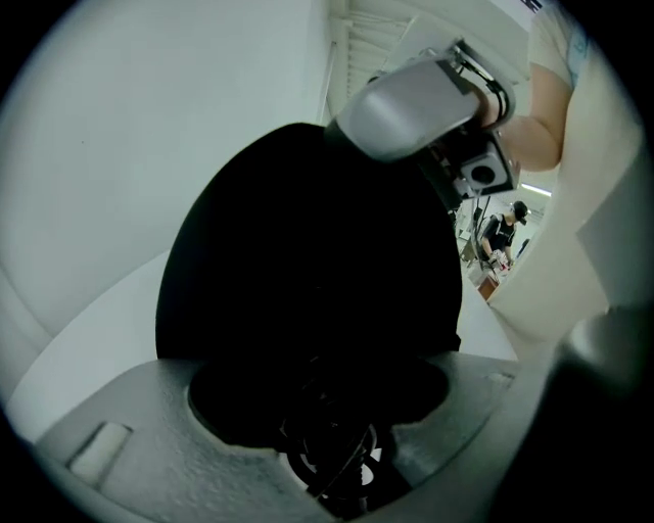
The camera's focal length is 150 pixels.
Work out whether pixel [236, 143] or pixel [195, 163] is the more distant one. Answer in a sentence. I'd go with pixel [236, 143].
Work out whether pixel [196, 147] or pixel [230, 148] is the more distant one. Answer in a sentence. I'd go with pixel [230, 148].
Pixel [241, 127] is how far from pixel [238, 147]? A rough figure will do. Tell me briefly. Best guess: 7 centimeters.
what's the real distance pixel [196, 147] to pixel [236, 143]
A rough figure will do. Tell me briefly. roughly 17 centimeters
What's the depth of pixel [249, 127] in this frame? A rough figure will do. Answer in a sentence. It's 42 centimeters away.
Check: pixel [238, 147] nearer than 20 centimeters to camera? No
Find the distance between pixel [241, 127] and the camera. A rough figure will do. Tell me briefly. 38 centimeters from the camera.
